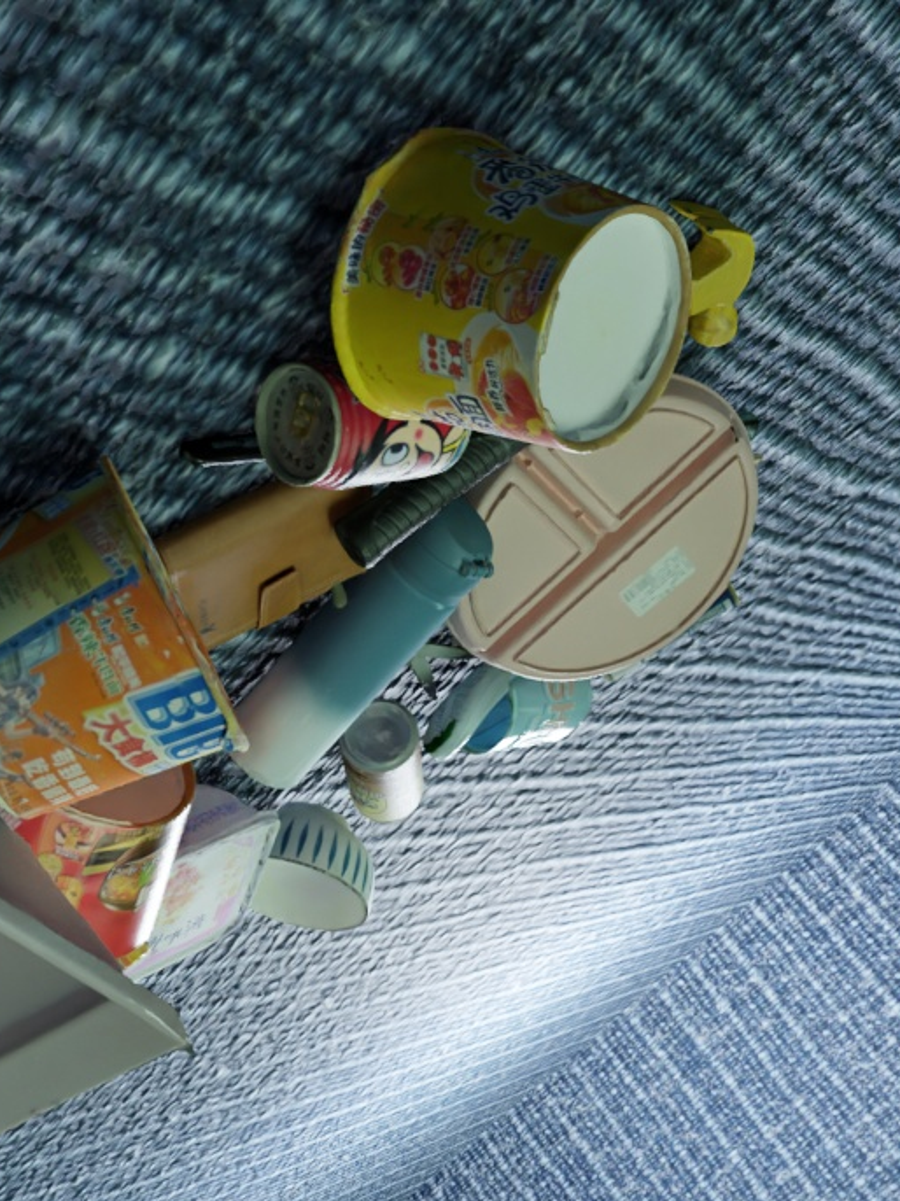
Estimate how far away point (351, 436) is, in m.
0.766
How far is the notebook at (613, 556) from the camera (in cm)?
115.0
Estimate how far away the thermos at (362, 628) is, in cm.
99.3
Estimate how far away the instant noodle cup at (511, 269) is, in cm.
71.5
